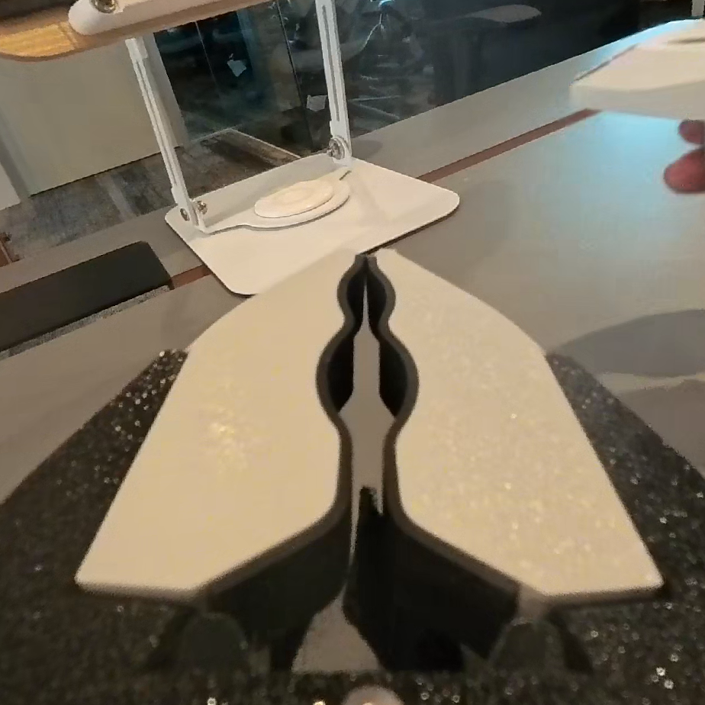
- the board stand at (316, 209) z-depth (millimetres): 438
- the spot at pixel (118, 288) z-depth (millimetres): 420
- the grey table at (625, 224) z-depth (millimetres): 337
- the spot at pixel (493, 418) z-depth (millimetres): 85
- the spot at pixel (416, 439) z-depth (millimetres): 82
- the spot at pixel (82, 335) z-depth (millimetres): 375
